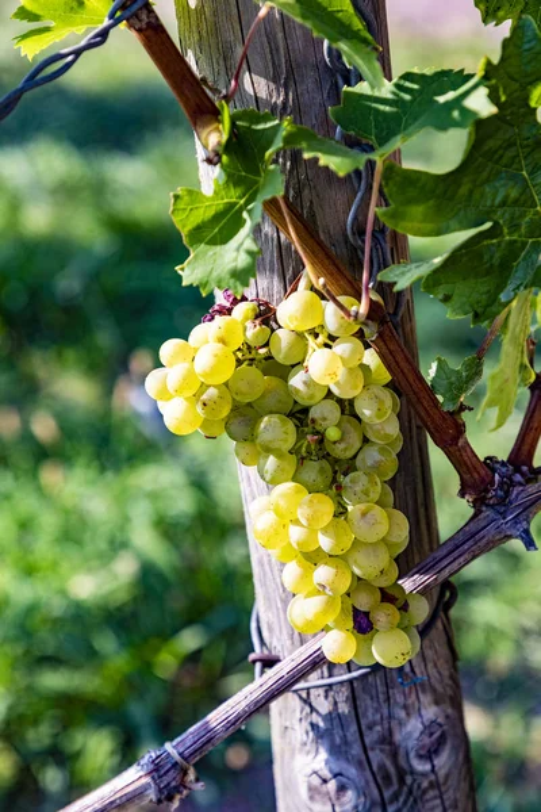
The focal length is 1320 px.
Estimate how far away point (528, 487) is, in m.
0.62
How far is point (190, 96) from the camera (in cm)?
53.3
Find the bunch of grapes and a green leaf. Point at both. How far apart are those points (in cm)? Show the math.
Bunch of grapes: pixel (309, 460), depth ≈ 57.9 cm
Green leaf: pixel (230, 203), depth ≈ 53.2 cm
Gap across the image ≈ 11.1 cm
Depth gap = 57.9 - 53.2 = 4.7 cm
Distance = sqrt(gap across the image^2 + depth gap^2) = sqrt(11.1^2 + 4.7^2) = 12.1 cm
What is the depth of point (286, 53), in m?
0.59
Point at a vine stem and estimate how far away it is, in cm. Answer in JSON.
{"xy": [369, 242], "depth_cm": 54.1}
